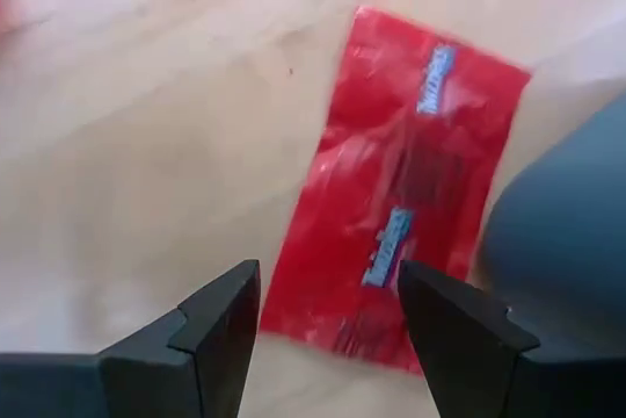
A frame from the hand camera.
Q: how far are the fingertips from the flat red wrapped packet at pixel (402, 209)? The flat red wrapped packet at pixel (402, 209) is 0.036 metres away.
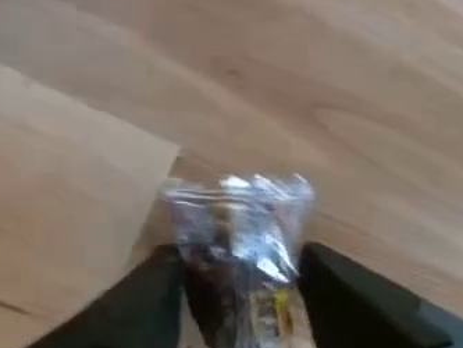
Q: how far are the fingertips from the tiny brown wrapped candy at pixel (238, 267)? The tiny brown wrapped candy at pixel (238, 267) is 0.014 metres away.
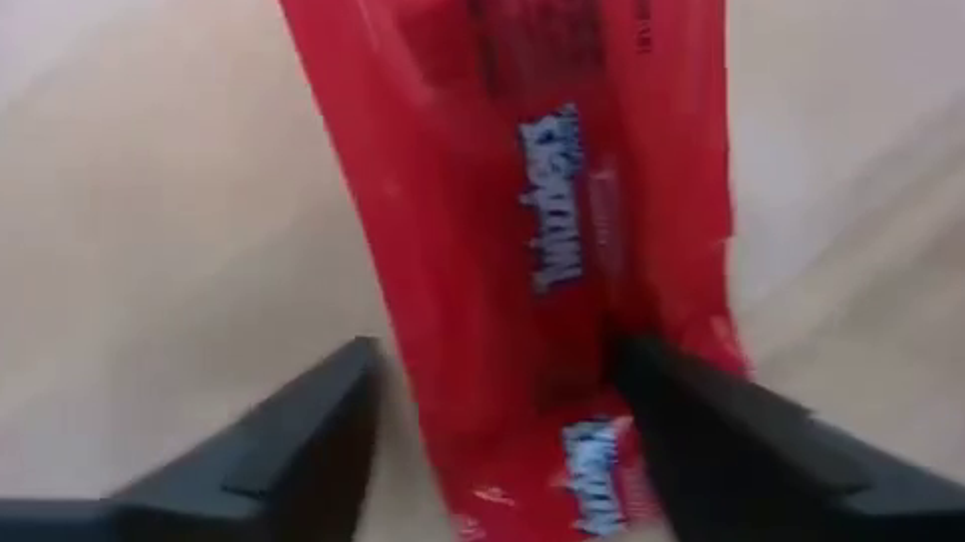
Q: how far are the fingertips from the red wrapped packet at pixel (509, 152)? The red wrapped packet at pixel (509, 152) is 0.042 metres away.
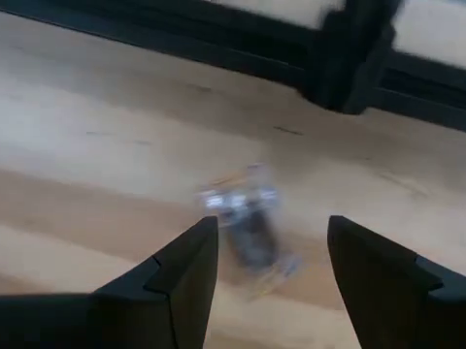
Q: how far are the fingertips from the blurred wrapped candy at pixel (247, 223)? The blurred wrapped candy at pixel (247, 223) is 0.044 metres away.
